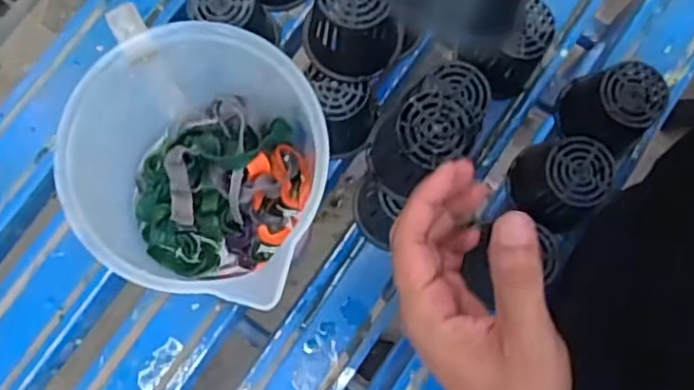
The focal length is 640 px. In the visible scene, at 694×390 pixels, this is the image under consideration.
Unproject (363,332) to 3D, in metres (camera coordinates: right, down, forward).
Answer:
(0.014, 0.117, 0.542)

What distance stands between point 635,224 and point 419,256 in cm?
19.2

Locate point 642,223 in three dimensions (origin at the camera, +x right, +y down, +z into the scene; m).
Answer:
(0.196, 0.019, 0.434)

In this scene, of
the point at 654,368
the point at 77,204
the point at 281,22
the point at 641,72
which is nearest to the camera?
the point at 77,204

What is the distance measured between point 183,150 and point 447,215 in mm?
181

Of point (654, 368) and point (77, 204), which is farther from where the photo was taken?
point (654, 368)

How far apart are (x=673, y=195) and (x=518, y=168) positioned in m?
0.164

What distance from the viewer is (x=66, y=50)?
58.7 centimetres

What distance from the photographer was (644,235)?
43.4 cm

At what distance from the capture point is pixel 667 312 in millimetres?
421

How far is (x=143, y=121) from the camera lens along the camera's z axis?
443 millimetres

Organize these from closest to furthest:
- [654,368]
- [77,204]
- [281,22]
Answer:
1. [77,204]
2. [654,368]
3. [281,22]

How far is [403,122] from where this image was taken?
44.3 cm

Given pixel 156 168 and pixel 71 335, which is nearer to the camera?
pixel 156 168

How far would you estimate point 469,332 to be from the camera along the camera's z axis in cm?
30.9

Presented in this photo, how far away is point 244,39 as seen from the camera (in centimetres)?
36.6

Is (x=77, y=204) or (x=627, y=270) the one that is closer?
(x=77, y=204)

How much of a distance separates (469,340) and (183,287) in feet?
0.488

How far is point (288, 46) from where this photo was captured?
0.596 m

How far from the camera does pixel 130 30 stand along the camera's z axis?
1.226 ft

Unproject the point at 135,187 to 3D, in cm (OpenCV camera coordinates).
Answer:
(-14.6, -0.5, 43.6)

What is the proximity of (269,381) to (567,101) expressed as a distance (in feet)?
1.170

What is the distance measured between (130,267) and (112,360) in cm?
22.7
